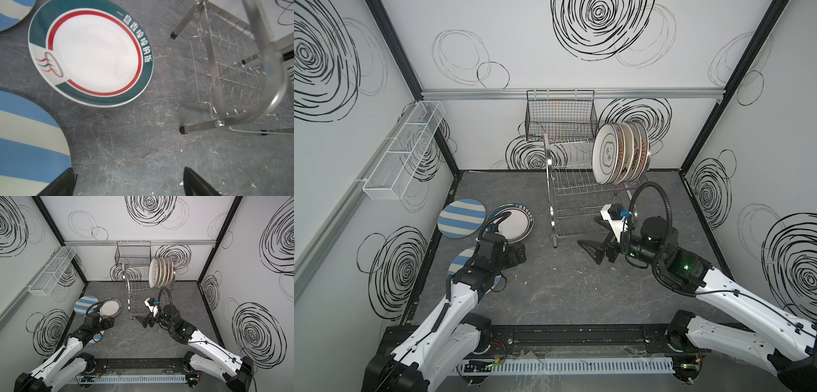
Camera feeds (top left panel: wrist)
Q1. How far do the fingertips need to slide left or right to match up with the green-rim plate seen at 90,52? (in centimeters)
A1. left by 6.7

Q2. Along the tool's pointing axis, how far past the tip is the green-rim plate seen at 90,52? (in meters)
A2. 0.164

